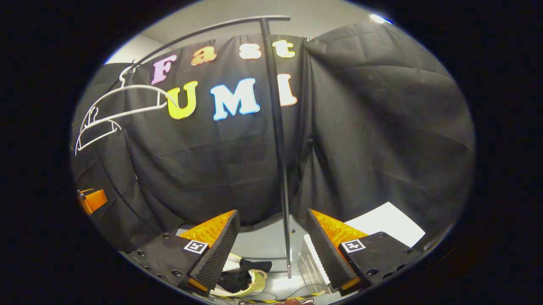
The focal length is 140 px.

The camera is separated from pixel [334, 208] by 87.8 centimeters.
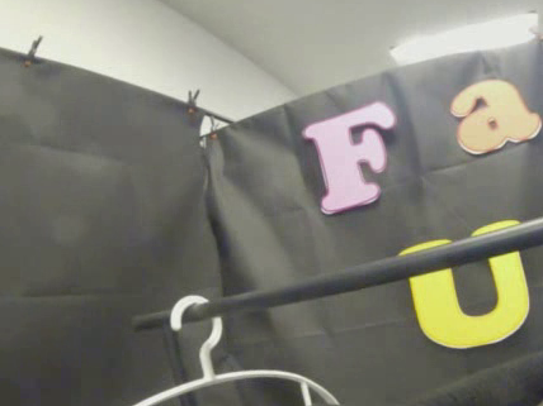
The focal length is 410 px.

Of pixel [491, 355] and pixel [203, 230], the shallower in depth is pixel [491, 355].
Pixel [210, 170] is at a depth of 144.6 centimeters.
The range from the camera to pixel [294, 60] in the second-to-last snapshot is 86.1 centimeters.
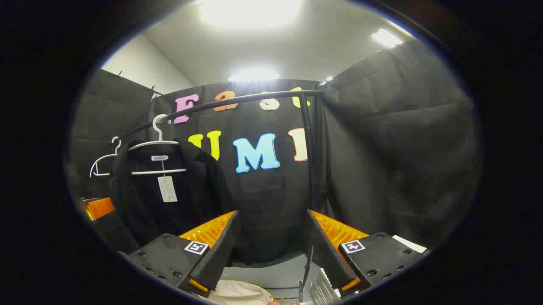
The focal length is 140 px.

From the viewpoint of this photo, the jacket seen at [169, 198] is 29.8 centimeters away.
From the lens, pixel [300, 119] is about 113.2 centimeters away.
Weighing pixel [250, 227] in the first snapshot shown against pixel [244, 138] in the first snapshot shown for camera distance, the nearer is pixel [244, 138] in the first snapshot shown.
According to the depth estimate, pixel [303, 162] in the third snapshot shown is 107.0 centimeters from the camera.
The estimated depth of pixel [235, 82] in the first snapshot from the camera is 86.0 centimeters.
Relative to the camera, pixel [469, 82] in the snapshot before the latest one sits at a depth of 103.3 centimeters.
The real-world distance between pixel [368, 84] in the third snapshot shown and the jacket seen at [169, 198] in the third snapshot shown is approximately 117.1 centimeters.
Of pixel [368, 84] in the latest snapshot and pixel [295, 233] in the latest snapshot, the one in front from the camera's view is pixel [368, 84] in the latest snapshot.
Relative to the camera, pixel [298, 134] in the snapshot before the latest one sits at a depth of 130.8 centimeters.
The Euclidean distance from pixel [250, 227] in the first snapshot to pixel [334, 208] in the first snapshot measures 79.6 centimeters.
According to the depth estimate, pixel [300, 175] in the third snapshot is 105.1 centimeters from the camera.
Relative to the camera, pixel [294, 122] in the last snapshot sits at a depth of 112.3 centimeters.
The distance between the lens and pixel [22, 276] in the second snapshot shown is 76.4 centimeters.
